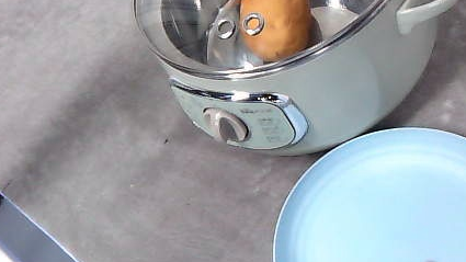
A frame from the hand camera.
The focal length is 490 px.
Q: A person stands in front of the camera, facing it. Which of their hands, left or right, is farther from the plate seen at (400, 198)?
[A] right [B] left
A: [A]
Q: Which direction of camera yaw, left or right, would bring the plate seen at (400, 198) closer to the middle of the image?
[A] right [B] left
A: [A]
